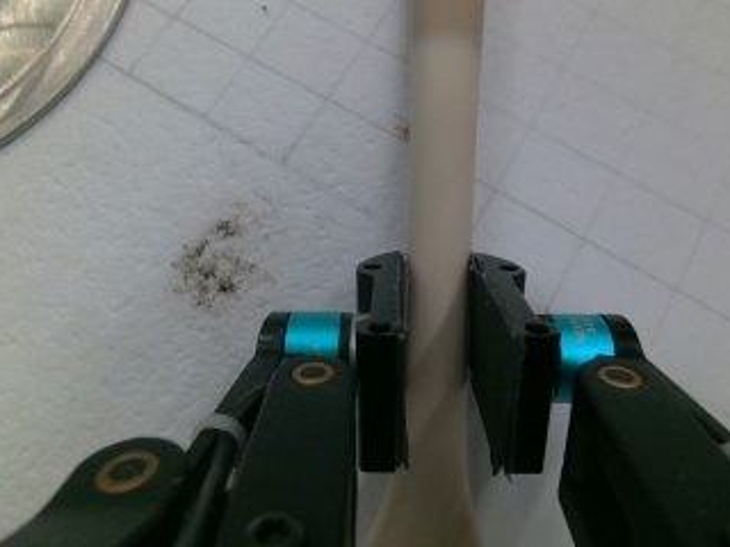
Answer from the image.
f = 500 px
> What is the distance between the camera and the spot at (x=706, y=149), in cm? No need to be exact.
12
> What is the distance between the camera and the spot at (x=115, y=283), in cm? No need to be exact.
12
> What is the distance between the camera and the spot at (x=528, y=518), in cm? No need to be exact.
10
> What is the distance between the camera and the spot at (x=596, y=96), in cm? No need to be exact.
12
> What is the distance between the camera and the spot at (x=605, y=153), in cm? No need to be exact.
12
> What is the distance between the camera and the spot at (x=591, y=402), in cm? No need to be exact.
6
